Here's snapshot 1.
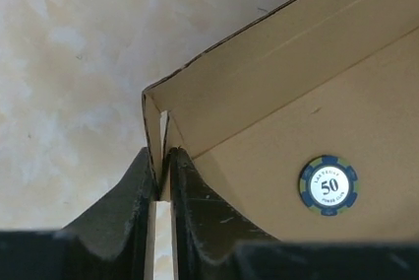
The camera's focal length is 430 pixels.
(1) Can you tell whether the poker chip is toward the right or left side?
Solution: right
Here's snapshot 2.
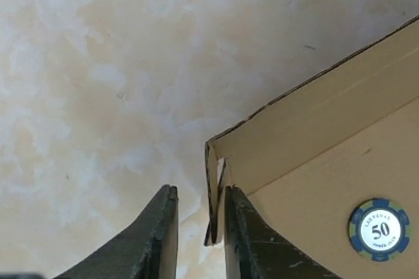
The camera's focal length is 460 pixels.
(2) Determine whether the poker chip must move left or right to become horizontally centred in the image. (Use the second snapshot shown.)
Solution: left
